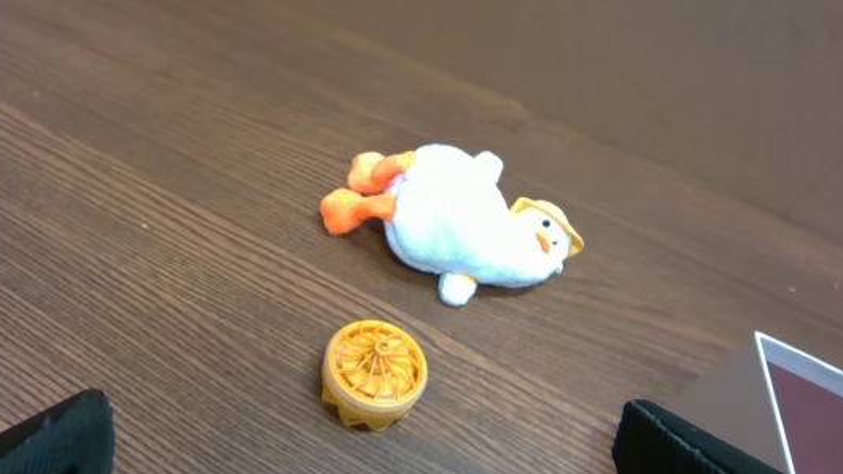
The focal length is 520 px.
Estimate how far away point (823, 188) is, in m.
0.514
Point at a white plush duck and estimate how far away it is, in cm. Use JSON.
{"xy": [470, 233], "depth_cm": 30.8}
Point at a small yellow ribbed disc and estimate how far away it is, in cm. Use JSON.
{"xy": [374, 374], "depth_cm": 24.6}
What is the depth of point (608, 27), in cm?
51.5
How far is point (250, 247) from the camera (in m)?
0.322
